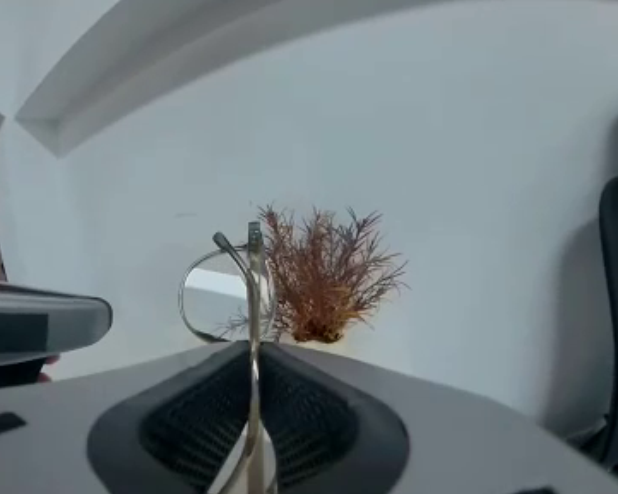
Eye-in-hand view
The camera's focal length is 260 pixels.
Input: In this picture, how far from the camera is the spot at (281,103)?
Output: 390 mm
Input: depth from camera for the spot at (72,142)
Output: 534 mm
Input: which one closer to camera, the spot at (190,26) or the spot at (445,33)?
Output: the spot at (445,33)
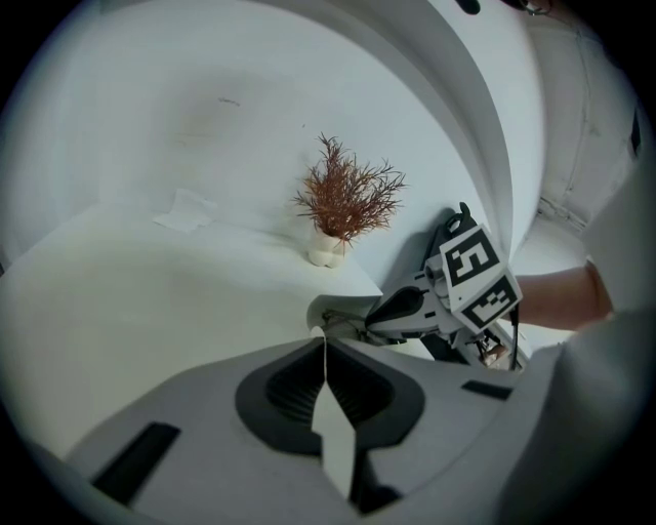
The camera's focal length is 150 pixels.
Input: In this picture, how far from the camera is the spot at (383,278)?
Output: 708 mm
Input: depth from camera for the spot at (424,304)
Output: 171 mm
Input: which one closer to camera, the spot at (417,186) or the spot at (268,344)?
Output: the spot at (268,344)
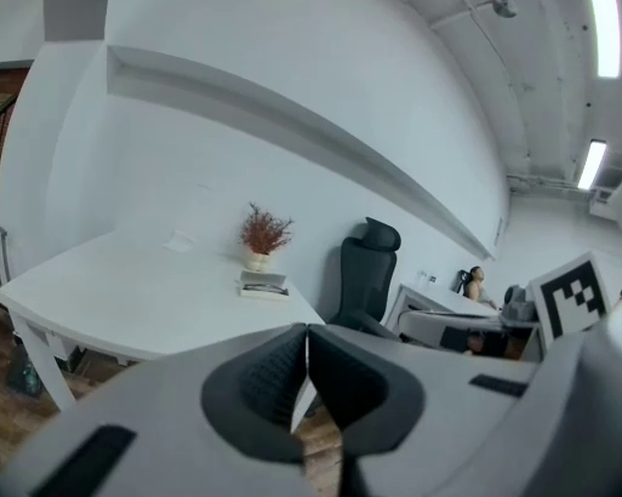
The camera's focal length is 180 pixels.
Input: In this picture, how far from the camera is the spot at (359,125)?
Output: 711 mm
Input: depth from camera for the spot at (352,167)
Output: 923 mm
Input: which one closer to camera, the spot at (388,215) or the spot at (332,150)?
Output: the spot at (332,150)
